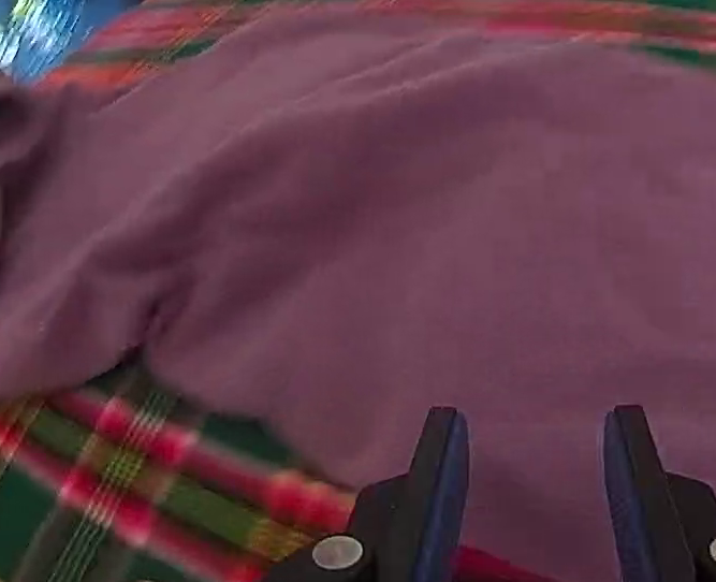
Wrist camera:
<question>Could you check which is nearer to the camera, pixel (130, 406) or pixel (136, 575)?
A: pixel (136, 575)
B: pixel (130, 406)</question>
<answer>A: pixel (136, 575)</answer>
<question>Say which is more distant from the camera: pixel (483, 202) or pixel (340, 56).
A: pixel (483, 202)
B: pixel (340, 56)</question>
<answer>B: pixel (340, 56)</answer>
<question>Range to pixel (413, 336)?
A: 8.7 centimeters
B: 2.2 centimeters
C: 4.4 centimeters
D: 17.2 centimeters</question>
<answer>D: 17.2 centimeters</answer>
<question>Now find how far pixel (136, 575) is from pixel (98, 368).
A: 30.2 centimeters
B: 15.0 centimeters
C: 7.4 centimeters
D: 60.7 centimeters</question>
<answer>C: 7.4 centimeters</answer>
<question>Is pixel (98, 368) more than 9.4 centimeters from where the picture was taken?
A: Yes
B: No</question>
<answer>A: Yes</answer>
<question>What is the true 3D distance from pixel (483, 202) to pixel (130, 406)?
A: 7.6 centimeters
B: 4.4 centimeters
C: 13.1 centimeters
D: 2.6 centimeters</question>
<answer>C: 13.1 centimeters</answer>
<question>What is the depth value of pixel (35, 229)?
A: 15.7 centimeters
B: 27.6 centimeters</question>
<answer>B: 27.6 centimeters</answer>
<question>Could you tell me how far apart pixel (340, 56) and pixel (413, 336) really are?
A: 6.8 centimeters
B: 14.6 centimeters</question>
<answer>B: 14.6 centimeters</answer>
